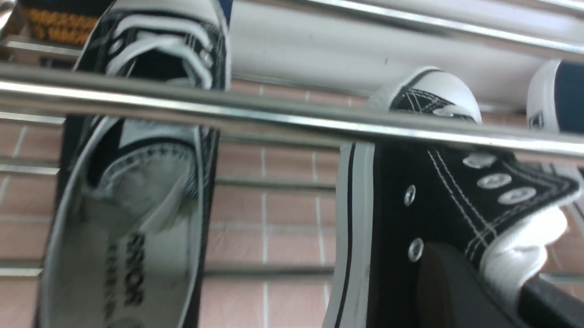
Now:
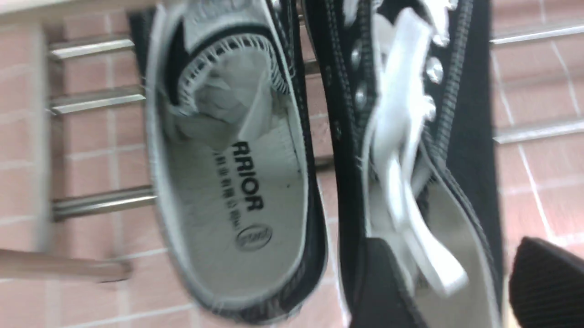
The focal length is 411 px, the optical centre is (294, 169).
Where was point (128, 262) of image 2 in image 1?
out of view
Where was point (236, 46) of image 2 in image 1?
[165, 152]
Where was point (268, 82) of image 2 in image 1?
[182, 185]
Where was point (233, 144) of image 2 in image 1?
[130, 235]
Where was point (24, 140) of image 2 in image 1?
out of view
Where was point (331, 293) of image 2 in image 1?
out of view
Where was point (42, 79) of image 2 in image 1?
out of view
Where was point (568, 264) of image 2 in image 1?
on the gripper
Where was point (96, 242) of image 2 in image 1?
out of view
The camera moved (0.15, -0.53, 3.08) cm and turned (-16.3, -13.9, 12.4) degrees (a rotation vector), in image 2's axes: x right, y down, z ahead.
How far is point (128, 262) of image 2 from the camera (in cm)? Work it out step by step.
Match in image 1: out of view, so can't triangulate
Depth by eye ≈ 29.1 cm
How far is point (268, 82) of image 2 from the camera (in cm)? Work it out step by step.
Match in image 1: (182, 185)
Lens distortion: small
With the camera's turn undone = (182, 185) rotated by (16.3, 13.9, -12.4) degrees = (276, 81)
Disparity in x = 276 - 268 = 8 px, too small to triangulate
Depth by eye ≈ 15.4 cm
